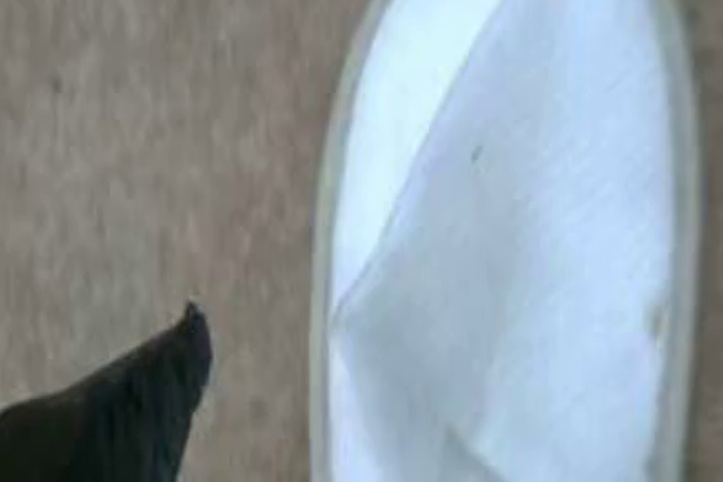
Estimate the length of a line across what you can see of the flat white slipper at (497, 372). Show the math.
Physical size ≈ 9.6 cm
Edge pixels: (310, 365), (690, 381)
Apparent size = √((690 − 310)² + (381 − 365)²) = 380 px
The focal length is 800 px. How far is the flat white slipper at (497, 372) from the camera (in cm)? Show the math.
Depth = focal length × physical size ÷ apparent size = 800 × 9.6 ÷ 380 = 20.2 cm
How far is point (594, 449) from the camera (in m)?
0.19
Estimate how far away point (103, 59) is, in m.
0.27
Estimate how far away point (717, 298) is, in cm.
21.3
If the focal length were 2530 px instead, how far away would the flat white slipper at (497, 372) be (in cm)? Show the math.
Depth = focal length × physical size ÷ apparent size = 2530 × 9.6 ÷ 380 = 63.9 cm
